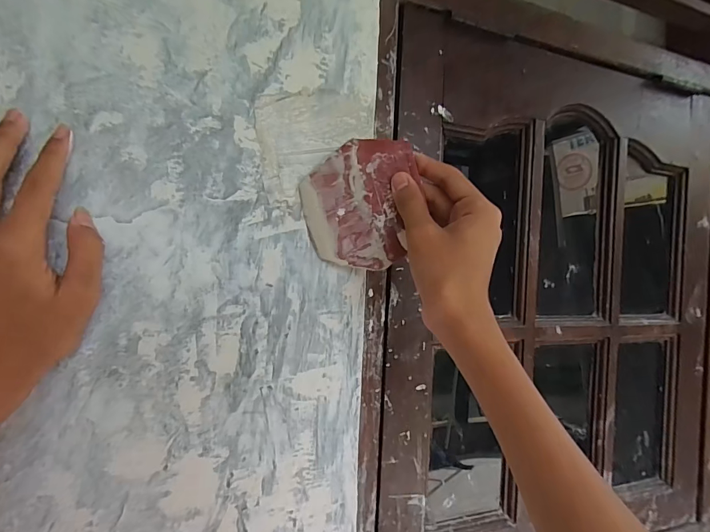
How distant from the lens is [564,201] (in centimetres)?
47.6

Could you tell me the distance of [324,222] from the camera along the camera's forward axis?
32.1 cm

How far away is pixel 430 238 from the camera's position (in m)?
0.268

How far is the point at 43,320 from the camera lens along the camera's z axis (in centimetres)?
23.4

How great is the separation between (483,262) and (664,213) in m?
0.435

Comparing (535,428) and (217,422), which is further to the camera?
(217,422)

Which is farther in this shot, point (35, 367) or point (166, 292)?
point (166, 292)

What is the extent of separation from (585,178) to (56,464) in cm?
58.0

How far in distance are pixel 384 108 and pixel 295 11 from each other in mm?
113

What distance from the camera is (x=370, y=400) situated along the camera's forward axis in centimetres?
38.3

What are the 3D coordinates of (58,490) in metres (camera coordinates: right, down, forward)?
(-0.201, 0.152, 0.269)

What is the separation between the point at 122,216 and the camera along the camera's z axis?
27.7 centimetres

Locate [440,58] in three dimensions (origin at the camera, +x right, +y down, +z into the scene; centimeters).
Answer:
(8.8, -21.2, 40.4)

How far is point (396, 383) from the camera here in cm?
39.5

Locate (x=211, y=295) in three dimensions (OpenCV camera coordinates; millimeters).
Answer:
(-109, 23, 301)

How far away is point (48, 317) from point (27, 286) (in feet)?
0.070

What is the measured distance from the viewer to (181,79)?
28.7 centimetres

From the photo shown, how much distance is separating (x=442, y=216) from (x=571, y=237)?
0.266 m

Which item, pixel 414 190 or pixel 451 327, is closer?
pixel 451 327

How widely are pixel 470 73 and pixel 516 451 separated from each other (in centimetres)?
36.1

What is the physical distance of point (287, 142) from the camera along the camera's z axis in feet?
1.042
